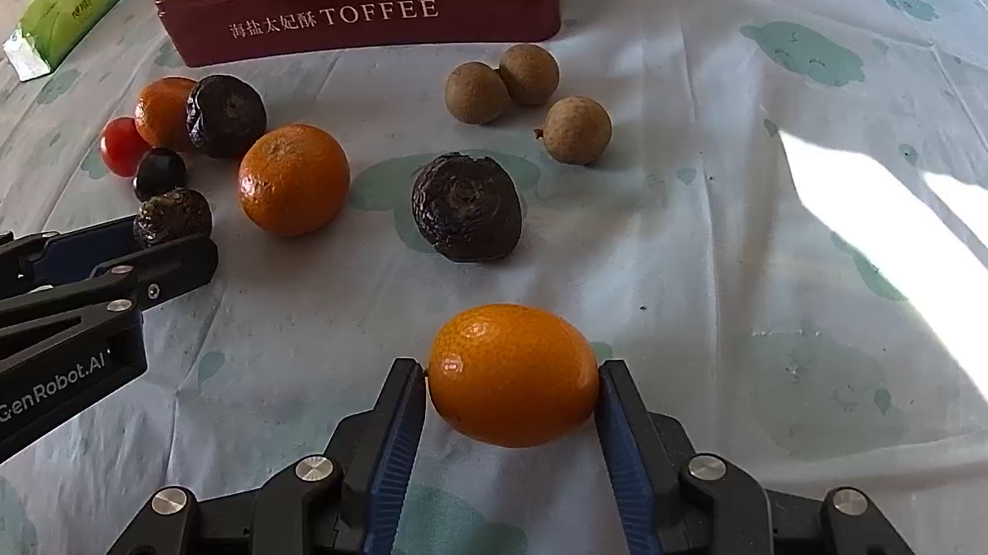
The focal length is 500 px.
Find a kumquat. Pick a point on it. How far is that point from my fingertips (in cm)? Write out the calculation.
Where the fingertips would meet: pixel (512, 383), depth: about 12.9 cm
Kumquat: pixel (512, 374), depth: about 10.1 cm
Forward = object depth - fingertip depth = 10.1 - 12.9 = -2.8 cm
Right of the fingertips: about 0.0 cm
Down from the fingertips: about -1.0 cm
Distance = sqrt(forward^2 + right^2 + down^2) = sqrt((-2.8)^2 + 0.0^2 + (-1.0)^2) = 3.0 cm
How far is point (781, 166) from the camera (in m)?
0.17
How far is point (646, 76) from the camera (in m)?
0.20
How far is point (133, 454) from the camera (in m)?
0.13
